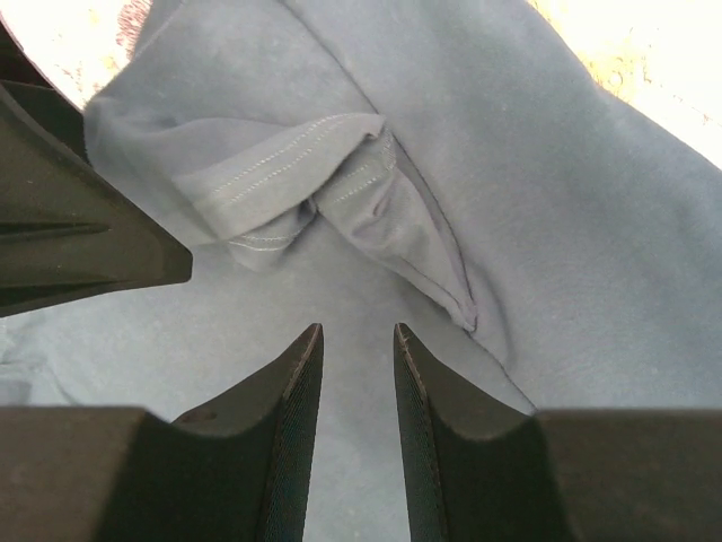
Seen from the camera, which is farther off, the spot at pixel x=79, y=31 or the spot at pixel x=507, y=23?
The spot at pixel x=79, y=31
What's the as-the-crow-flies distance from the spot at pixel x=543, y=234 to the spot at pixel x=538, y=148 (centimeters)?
About 3.3 cm
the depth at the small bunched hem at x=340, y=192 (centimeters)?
About 17.3 cm
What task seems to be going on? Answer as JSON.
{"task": "handling or folding a garment"}
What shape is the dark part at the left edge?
It is a wedge that tapers to a blunt, rounded tip.
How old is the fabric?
Can't tell from the photo.
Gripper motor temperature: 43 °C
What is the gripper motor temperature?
43 °C
